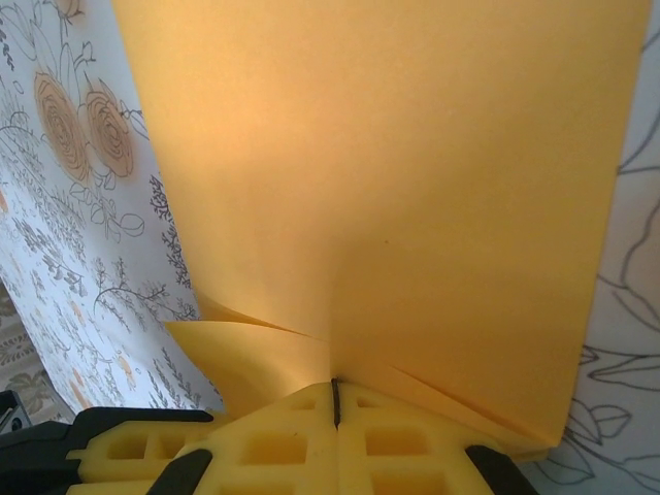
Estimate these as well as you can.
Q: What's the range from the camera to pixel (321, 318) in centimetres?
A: 8.6 centimeters
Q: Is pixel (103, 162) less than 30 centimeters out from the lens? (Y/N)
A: Y
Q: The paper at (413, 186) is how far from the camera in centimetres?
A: 6.1 centimeters
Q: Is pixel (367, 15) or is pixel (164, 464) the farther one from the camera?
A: pixel (164, 464)
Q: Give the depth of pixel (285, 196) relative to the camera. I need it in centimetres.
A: 7.9 centimeters
